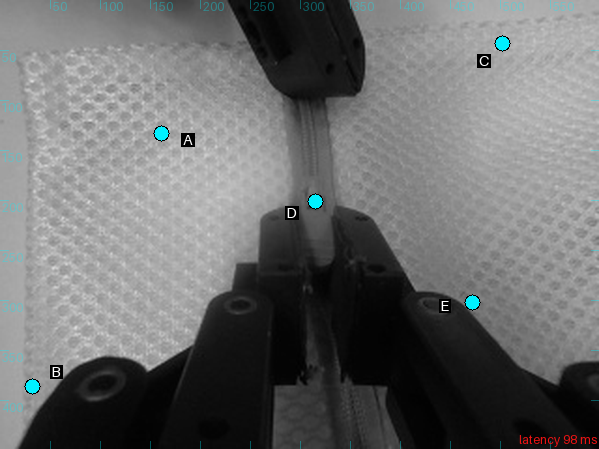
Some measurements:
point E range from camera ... 12.0 cm.
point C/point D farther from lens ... Point C.
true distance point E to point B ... 12.4 cm.
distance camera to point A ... 12.0 cm.
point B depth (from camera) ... 10.3 cm.
